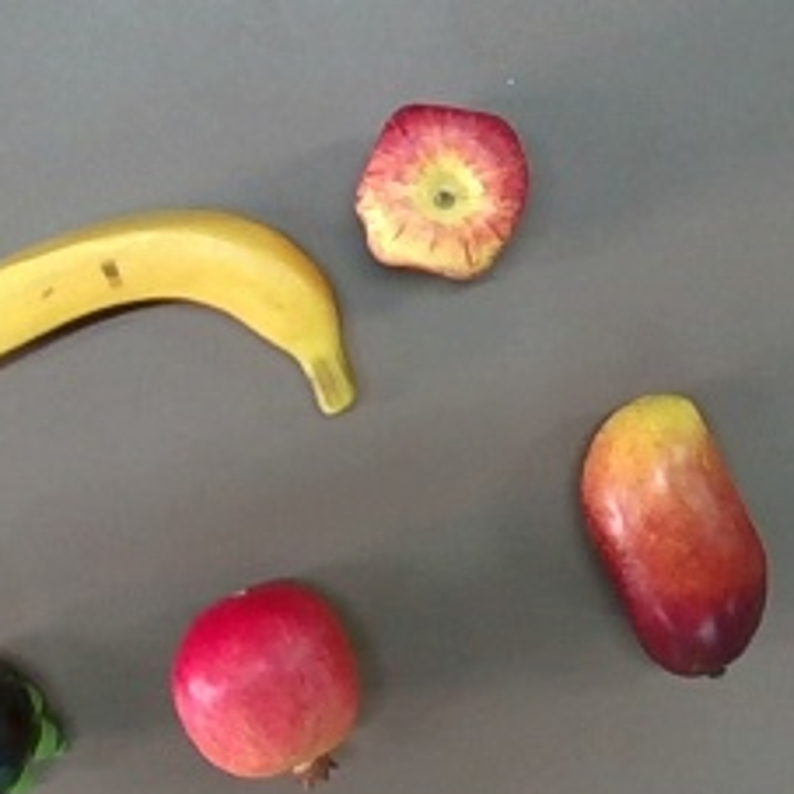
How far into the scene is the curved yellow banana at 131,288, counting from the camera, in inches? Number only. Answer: 21.5
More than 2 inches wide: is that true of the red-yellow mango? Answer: yep
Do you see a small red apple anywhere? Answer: yep
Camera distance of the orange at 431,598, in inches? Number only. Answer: not in the image
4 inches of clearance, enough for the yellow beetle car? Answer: yellow beetle car not visible
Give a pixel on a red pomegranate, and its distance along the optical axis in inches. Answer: 267,680, 21.1 inches
